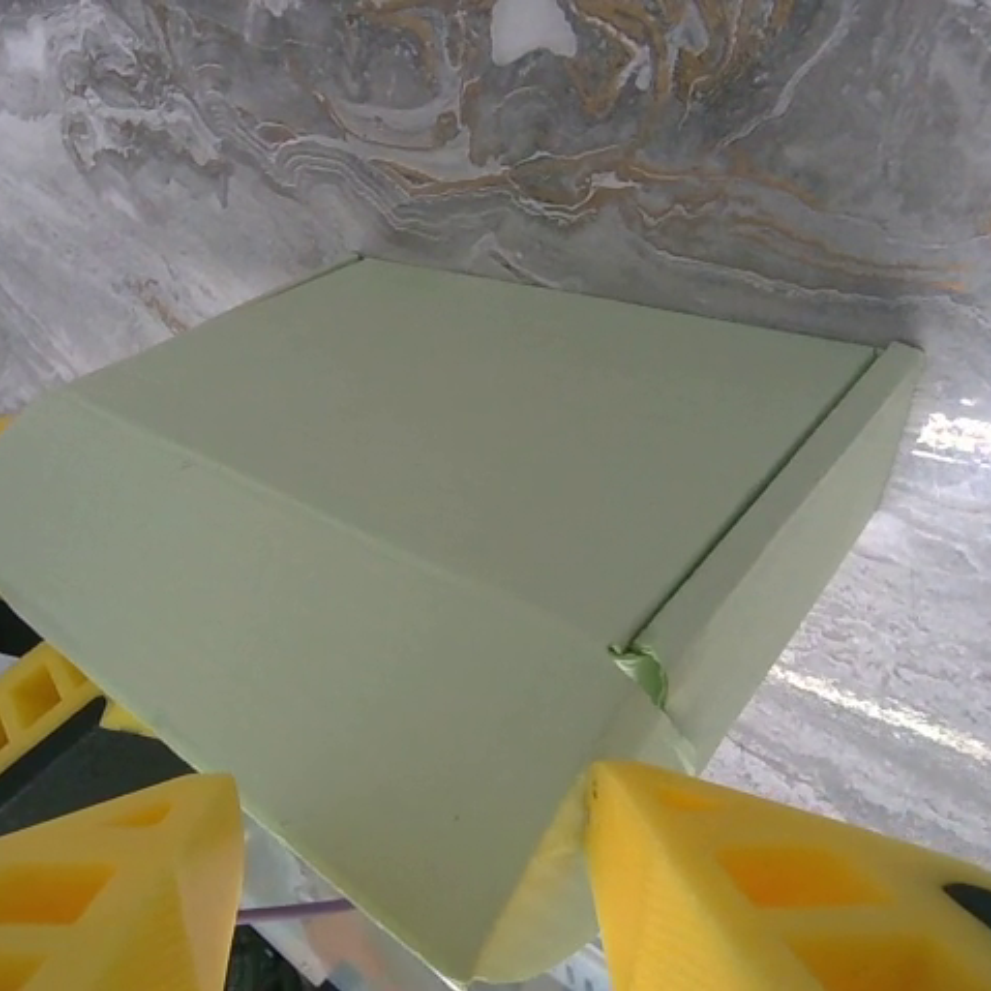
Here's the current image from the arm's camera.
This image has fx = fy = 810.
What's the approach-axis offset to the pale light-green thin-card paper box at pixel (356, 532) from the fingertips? 43 mm.
